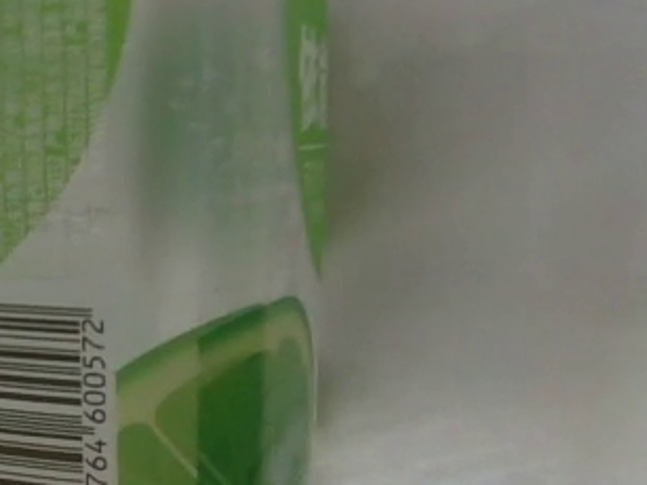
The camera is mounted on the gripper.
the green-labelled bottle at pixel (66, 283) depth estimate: 0.08 metres
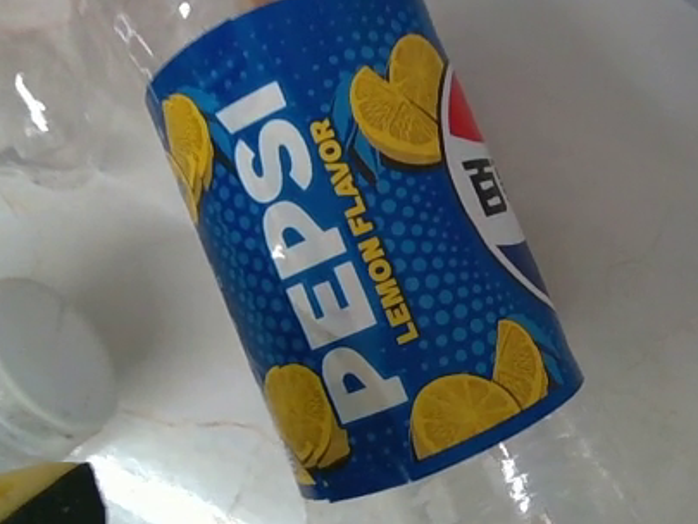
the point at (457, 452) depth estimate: 0.10 metres
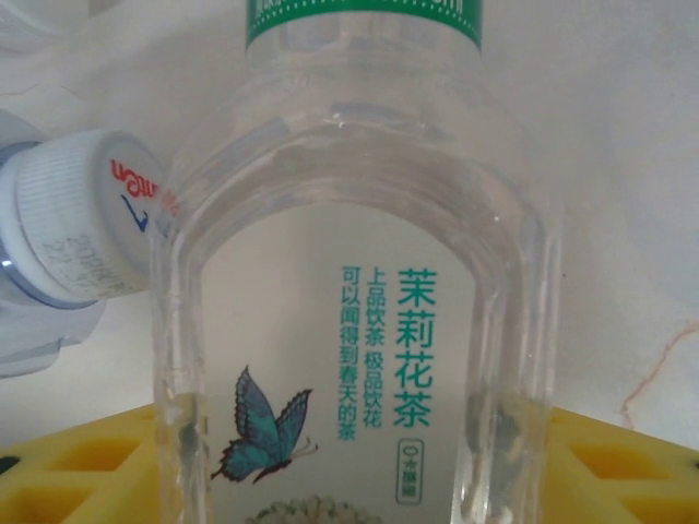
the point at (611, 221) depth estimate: 0.10 metres
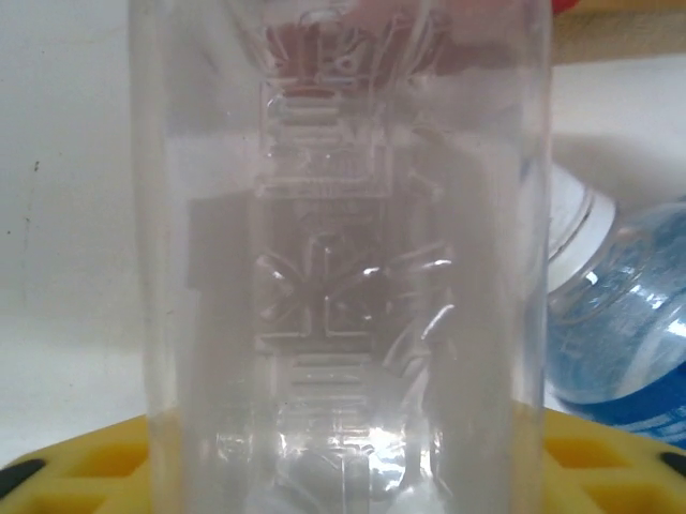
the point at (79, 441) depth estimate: 0.07 metres
